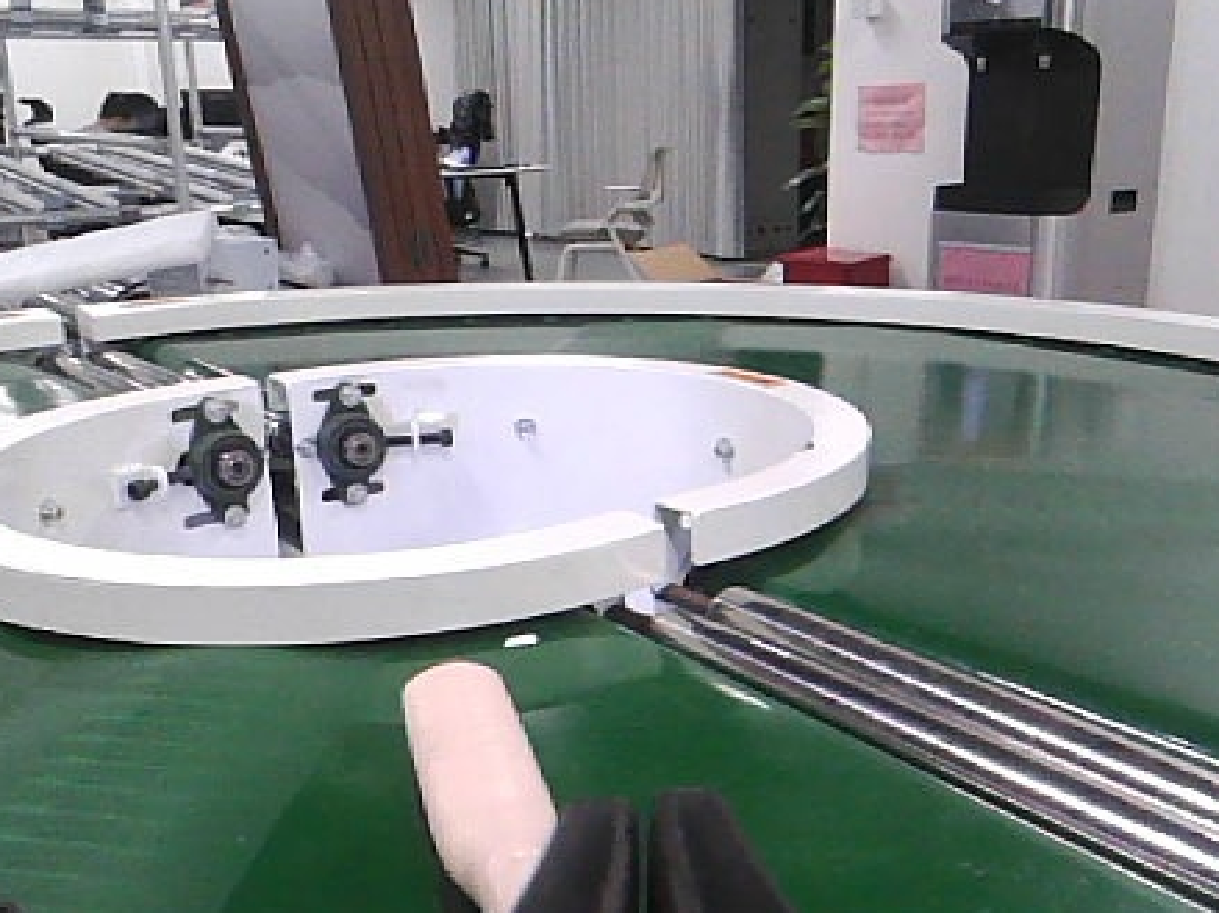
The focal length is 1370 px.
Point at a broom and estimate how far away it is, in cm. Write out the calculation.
Pixel: (473, 747)
Edge pixels: (425, 815), (539, 772)
Apparent span = √((539 − 425)² + (815 − 772)²) = 122 px
Actual span ≈ 3.8 cm
Depth = focal length × actual span / apparent span = 1370 × 3.8 / 122 = 42.7 cm
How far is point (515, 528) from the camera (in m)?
1.219
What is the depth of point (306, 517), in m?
1.187
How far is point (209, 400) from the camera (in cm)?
110.5
